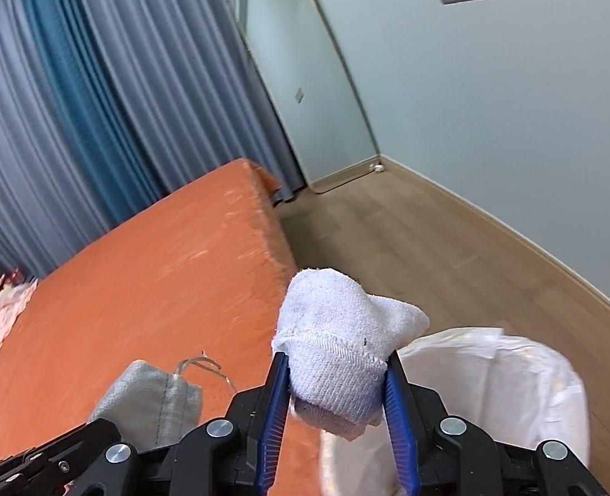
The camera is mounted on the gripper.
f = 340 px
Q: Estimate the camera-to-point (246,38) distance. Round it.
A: 1.8 m.
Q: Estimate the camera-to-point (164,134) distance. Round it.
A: 1.8 m.
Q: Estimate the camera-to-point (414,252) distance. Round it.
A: 1.3 m.
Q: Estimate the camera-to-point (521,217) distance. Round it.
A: 1.0 m.
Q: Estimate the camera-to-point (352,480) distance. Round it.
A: 0.3 m.
